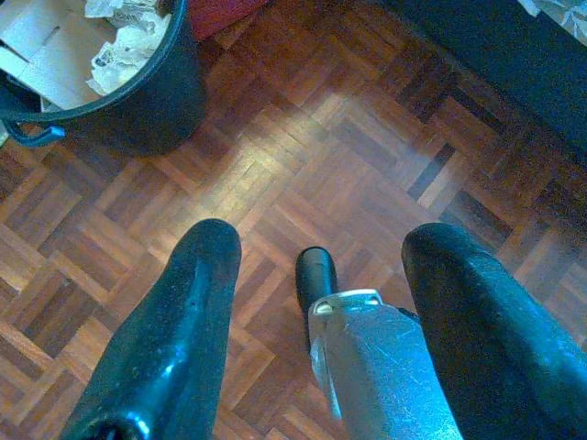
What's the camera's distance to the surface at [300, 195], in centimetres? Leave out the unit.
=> 65.9
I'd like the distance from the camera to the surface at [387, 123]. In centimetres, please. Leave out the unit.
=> 67.1
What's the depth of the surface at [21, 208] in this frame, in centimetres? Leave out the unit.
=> 65.6
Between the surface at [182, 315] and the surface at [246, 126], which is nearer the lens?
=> surface at [182, 315]
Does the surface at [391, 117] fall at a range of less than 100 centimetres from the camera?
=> Yep
